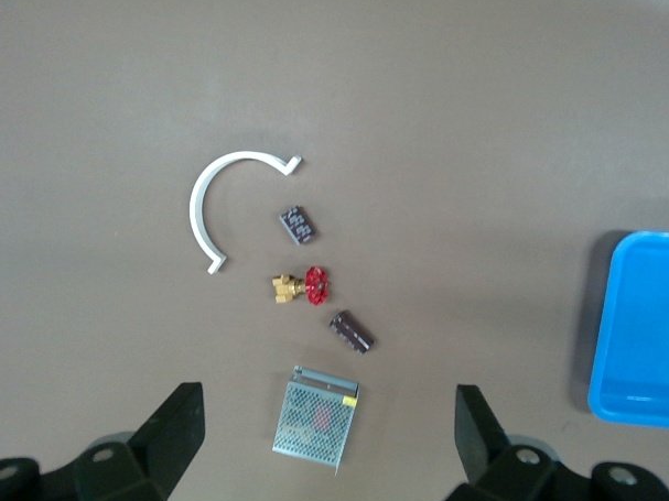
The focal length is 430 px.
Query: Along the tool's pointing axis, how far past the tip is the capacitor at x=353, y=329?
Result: About 42.0 cm
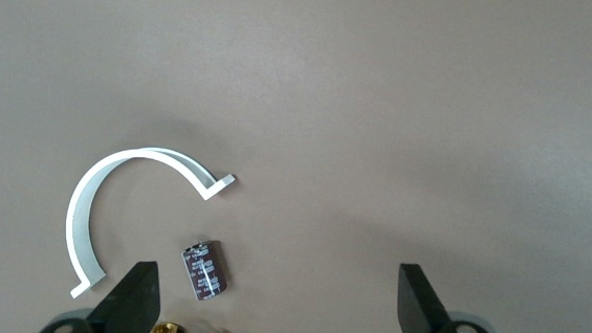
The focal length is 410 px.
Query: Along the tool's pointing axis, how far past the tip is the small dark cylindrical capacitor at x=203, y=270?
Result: About 19.8 cm
